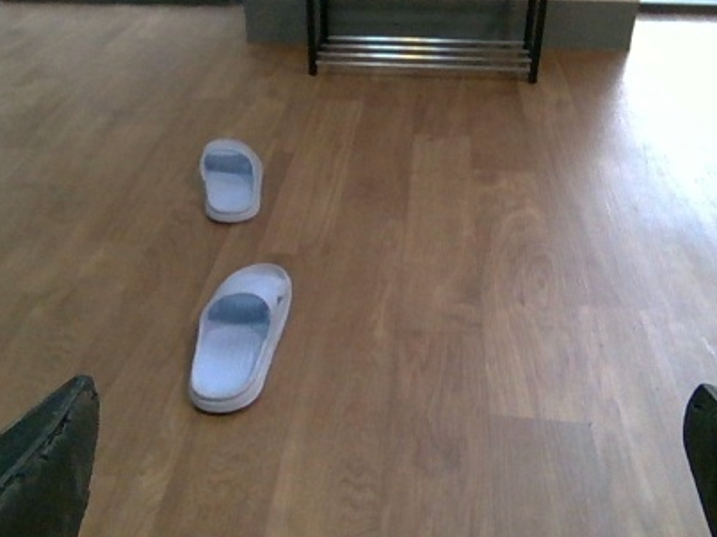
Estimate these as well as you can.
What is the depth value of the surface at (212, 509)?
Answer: 26.3 inches
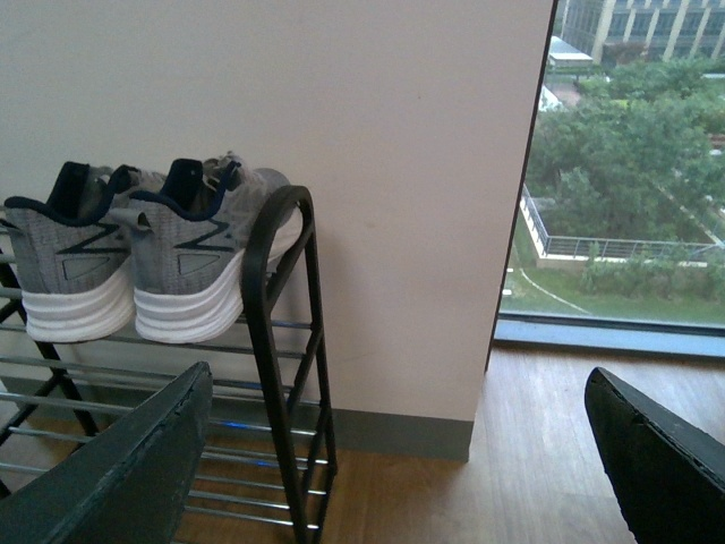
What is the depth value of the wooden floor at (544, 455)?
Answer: 33.8 inches
